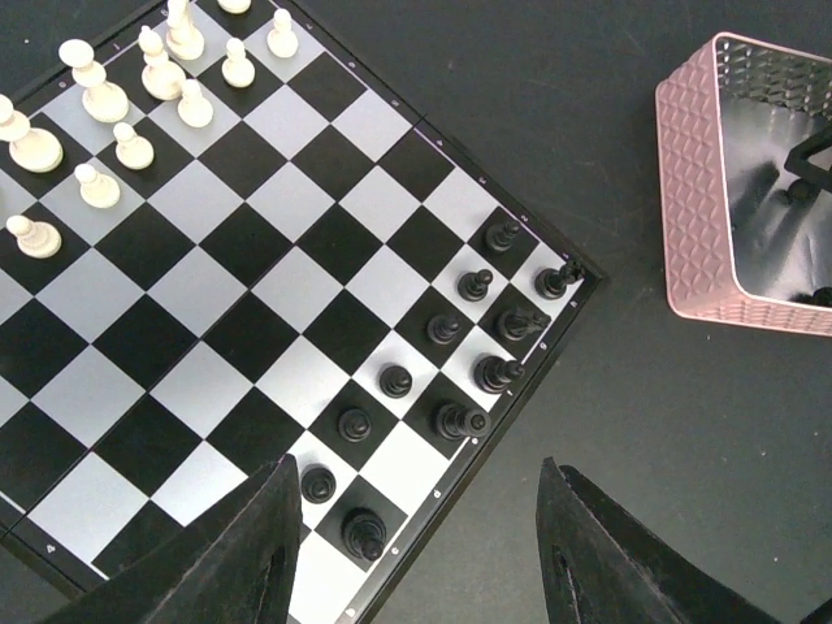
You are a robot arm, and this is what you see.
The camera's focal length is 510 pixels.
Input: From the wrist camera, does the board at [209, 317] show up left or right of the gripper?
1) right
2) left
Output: 2)
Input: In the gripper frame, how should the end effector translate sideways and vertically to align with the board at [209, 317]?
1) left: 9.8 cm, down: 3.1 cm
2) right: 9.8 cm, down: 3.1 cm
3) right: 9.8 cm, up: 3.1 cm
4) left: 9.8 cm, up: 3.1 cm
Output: 1)
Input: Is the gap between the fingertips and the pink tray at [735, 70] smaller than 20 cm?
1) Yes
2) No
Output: 2)
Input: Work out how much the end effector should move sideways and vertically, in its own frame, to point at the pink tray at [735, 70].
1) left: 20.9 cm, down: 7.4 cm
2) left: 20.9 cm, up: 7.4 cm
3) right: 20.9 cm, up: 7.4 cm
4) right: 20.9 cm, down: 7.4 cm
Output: 3)
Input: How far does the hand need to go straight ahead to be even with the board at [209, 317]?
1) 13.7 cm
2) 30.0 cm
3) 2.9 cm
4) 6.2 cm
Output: 1)
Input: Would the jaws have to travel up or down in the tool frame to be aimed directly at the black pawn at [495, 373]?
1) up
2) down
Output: 2)
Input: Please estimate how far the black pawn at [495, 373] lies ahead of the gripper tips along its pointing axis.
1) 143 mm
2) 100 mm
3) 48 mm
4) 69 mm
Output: 1)
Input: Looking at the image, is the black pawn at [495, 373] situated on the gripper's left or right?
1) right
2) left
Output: 1)
